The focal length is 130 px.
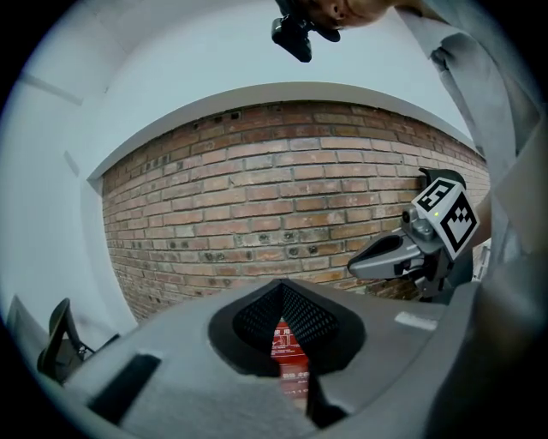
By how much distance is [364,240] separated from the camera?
1.531 feet

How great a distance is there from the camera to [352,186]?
455mm

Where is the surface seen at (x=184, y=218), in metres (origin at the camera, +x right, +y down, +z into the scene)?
(-0.398, 0.004, 0.495)

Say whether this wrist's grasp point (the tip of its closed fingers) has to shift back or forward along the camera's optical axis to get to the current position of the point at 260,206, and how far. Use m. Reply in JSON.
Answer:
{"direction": "forward", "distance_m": 0.367}

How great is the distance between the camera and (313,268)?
0.484 meters

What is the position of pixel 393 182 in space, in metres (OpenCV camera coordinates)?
(0.518, -0.155, 0.442)

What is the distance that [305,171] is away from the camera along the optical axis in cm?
46.0

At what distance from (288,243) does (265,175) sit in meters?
0.269

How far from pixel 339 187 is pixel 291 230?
247 millimetres

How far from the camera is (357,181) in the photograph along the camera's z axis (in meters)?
0.452

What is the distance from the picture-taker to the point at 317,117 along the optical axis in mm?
440

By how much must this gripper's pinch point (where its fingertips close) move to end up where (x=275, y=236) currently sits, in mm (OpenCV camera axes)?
(-10, 18, 374)

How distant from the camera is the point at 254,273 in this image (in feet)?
1.625

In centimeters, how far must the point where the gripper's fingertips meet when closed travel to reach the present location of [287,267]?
40.8

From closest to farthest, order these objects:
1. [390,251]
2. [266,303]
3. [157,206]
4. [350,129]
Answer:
[266,303]
[390,251]
[350,129]
[157,206]

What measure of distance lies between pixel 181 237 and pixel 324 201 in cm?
62.6

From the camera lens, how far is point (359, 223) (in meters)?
0.465

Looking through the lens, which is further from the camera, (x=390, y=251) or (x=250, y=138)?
(x=250, y=138)

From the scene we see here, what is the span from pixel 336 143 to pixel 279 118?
0.248 m

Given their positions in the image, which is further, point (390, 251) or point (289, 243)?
point (289, 243)

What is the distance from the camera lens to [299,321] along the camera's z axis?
7.5cm

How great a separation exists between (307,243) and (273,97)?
56.8 centimetres

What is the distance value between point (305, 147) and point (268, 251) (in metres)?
0.424

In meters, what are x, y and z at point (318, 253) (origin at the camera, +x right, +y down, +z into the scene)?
(0.168, 0.140, 0.479)

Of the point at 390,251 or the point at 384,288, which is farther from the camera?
the point at 384,288

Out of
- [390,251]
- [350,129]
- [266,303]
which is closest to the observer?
[266,303]

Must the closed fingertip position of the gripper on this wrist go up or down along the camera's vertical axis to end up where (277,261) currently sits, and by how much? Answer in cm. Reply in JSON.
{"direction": "down", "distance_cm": 12.2}
